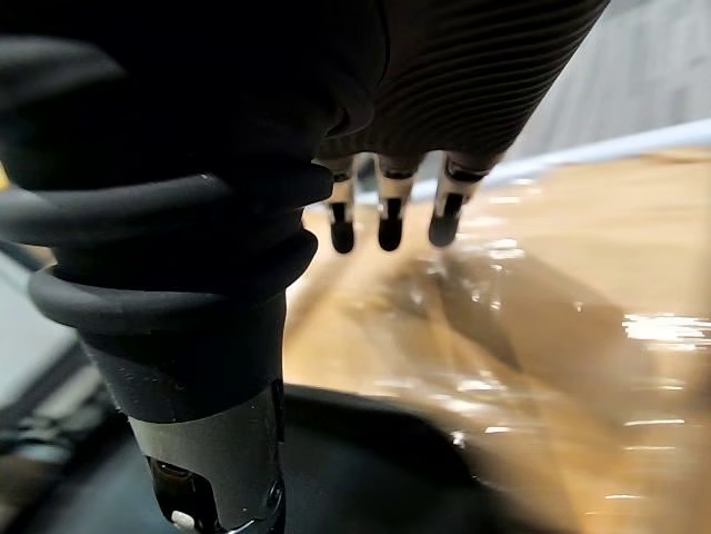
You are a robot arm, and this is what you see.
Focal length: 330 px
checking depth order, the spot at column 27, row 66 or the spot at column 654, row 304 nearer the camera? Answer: the spot at column 27, row 66
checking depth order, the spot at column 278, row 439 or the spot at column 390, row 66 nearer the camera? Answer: the spot at column 390, row 66
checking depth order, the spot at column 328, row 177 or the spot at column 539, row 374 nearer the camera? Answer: the spot at column 328, row 177
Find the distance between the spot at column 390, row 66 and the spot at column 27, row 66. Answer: about 5.4 centimeters
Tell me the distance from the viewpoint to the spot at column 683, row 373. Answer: about 8.2 centimeters
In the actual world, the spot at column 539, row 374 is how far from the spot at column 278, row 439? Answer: about 7.8 centimeters
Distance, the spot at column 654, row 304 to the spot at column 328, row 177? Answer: about 9.9 centimeters
